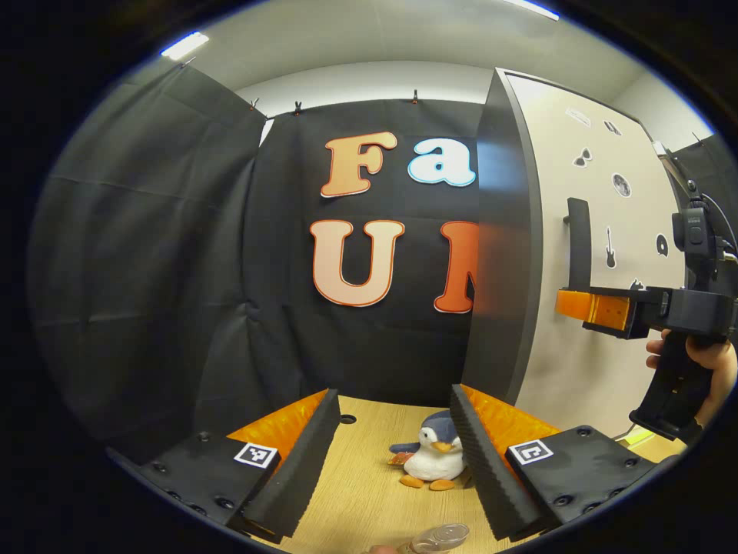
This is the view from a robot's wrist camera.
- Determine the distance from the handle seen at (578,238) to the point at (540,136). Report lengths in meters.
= 0.191
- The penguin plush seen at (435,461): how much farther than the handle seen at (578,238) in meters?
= 0.131
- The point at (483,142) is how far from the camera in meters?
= 0.495
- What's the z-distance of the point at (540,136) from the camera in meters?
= 0.235
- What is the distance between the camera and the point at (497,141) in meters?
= 0.367
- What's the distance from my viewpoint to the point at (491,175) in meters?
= 0.442
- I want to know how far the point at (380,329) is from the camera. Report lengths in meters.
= 0.751
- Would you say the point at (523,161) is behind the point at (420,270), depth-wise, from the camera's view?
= no
